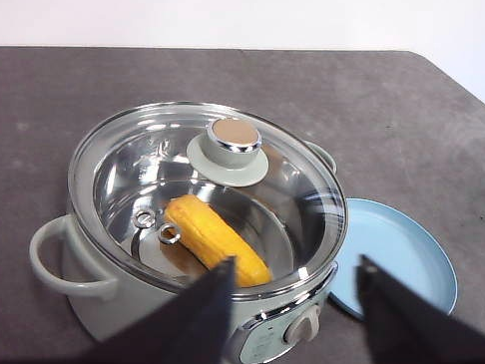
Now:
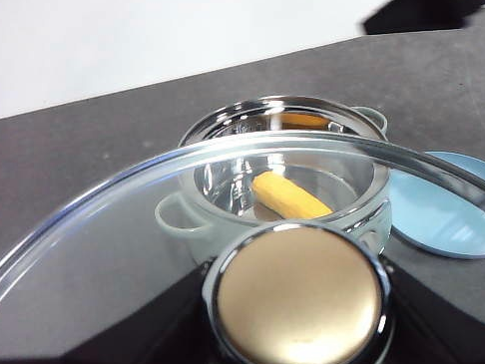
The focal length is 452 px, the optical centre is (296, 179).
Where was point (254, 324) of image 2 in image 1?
moved
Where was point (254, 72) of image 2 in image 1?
[173, 61]
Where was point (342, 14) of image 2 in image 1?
[280, 22]
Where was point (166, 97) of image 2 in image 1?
[56, 67]
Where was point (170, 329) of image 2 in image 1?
on the gripper
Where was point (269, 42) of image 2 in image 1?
[195, 31]
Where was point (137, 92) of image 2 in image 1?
[17, 52]
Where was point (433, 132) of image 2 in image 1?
[361, 174]
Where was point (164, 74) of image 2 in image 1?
[57, 37]
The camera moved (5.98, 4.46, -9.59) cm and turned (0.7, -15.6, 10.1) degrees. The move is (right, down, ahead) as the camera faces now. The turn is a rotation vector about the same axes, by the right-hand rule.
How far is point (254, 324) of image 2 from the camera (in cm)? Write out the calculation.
Match in image 1: it moved, so can't triangulate
Estimated depth ≈ 8.8 cm
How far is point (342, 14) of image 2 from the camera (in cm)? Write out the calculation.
Match in image 1: (280, 22)
Lens distortion: small
With the camera's turn undone = (280, 22) rotated by (-0.7, 15.6, -10.1) degrees = (377, 20)
Shift in x = 377 - 342 = 35 px
Pixels from centre = 377 - 296 = 81 px
Depth = (focal length · move right - pixels from centre · move ahead) / shift = (452 · 5.98 - 81 · (-9.59)) / 35 = (2702.96 - (-776.79)) / 35 = 3479.75 / 35 = 99.4 cm
